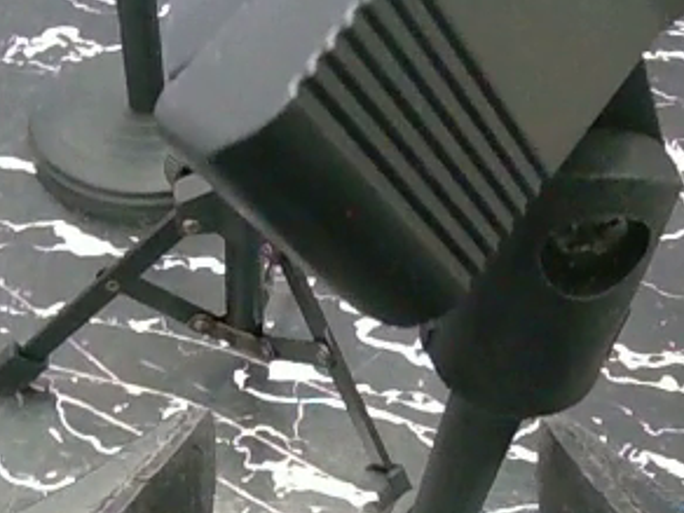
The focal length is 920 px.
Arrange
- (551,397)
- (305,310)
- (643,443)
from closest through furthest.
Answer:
(551,397) < (305,310) < (643,443)

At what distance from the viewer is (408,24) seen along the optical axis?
0.06 meters

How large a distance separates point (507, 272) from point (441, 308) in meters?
0.03

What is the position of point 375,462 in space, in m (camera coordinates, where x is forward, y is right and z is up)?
(0.329, 0.013, -0.075)

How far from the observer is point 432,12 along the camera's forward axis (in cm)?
6.4

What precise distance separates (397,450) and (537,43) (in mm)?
286

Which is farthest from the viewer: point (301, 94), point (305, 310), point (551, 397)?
point (305, 310)

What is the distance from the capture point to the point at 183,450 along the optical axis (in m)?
0.13

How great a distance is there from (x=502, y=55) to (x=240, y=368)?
0.994 feet

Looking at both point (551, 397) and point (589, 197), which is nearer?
point (589, 197)

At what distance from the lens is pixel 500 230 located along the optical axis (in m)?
0.07

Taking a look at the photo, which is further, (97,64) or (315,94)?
(97,64)

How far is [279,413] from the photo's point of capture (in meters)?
0.35

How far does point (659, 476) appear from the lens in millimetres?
341

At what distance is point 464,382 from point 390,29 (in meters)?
0.06

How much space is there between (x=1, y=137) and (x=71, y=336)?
12.4 cm

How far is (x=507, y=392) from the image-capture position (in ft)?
0.36

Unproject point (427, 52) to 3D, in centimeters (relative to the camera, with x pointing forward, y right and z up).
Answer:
(6.4, 0.6, 1.4)

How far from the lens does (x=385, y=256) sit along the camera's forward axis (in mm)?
68

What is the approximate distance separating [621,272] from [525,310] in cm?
1.1

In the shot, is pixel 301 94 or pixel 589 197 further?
pixel 589 197

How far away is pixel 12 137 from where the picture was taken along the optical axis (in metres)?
0.44

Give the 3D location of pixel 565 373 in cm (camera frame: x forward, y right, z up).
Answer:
(10.7, 2.7, -1.4)
